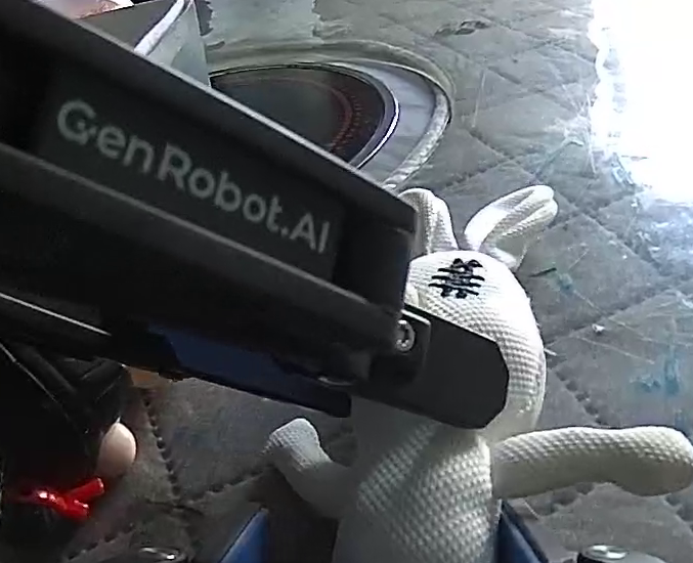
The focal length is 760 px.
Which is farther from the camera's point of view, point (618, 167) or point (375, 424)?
point (618, 167)

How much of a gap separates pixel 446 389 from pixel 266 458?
0.272ft

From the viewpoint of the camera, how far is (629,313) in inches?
8.65

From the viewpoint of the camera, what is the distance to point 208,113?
0.075 m

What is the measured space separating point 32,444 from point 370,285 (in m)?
0.129

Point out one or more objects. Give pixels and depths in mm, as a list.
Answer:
- rabbit (440, 487): 130 mm

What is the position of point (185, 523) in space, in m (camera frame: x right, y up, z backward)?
(-0.043, -0.064, -0.190)

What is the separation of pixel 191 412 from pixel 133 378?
28mm

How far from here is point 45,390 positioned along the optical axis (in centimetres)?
18.5

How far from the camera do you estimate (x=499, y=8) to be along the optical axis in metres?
0.495

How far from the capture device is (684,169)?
0.281 meters

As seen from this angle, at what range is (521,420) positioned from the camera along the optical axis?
6.06 inches

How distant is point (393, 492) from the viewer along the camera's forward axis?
0.131m

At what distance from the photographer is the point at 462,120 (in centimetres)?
35.3

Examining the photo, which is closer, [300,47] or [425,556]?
[425,556]

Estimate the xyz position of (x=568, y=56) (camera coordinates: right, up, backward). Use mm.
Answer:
(124, 129, -403)

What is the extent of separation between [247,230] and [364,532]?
0.224 feet

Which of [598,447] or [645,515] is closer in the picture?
[598,447]
